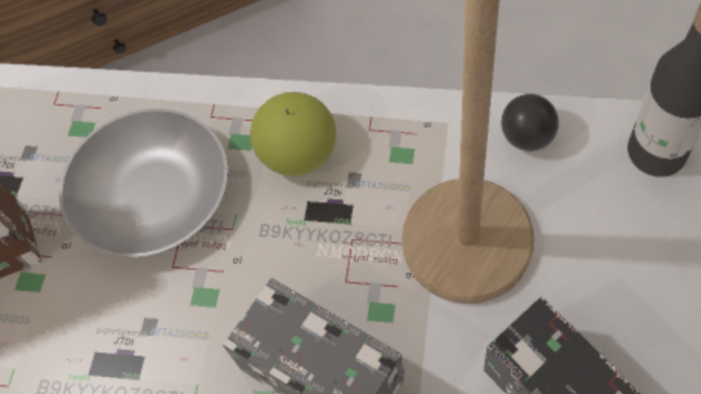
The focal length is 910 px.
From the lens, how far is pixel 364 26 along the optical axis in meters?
2.087

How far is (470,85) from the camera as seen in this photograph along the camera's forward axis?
585 mm

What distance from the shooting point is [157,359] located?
83.1cm

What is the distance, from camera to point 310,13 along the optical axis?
2.116 m

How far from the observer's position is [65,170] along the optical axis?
882mm

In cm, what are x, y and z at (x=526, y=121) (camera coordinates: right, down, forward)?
(16.6, -7.0, 83.7)

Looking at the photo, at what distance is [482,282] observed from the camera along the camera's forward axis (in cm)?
81.6

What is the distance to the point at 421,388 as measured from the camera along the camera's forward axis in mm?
796

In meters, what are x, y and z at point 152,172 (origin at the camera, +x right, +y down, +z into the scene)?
(-0.189, -0.025, 0.906)

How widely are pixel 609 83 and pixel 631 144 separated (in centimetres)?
116.7

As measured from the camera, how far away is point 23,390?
32.72 inches
